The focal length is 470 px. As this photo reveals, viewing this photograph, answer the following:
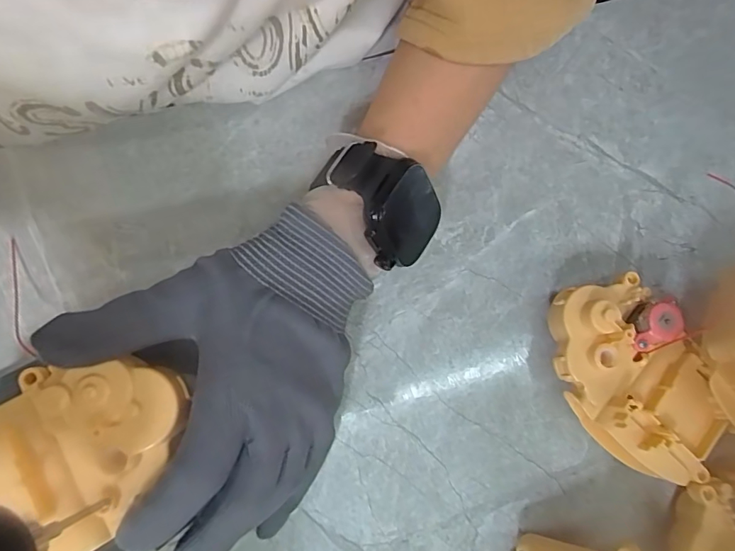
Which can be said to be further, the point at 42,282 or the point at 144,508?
the point at 42,282

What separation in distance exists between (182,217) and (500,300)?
185 millimetres

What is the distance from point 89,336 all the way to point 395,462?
0.154 meters

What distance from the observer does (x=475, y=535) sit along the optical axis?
240 millimetres

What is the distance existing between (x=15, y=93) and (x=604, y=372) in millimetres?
287

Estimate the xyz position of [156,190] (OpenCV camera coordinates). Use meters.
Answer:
(-0.118, -0.048, 0.277)

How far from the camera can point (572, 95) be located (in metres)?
0.279

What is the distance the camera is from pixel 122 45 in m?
0.184

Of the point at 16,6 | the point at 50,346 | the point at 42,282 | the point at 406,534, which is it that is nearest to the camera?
the point at 16,6

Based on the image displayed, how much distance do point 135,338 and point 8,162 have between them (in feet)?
0.557

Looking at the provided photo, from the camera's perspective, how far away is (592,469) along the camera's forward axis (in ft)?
0.806

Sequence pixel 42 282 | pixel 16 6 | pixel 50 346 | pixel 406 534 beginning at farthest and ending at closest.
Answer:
pixel 42 282, pixel 406 534, pixel 50 346, pixel 16 6

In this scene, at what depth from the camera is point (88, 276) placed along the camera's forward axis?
26.9 centimetres

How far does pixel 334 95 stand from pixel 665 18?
0.217m

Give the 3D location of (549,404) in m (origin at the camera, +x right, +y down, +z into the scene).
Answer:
(0.100, 0.070, 0.250)

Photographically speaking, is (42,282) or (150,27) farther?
(42,282)

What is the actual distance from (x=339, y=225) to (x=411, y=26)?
110mm

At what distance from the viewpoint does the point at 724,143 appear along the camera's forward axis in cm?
27.4

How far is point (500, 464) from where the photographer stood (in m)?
0.246

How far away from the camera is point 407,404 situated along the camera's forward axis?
25.2cm

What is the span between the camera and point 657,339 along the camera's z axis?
0.220 meters

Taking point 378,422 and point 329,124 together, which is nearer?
point 378,422

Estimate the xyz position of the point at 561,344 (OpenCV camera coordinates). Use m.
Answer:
(0.098, 0.035, 0.231)
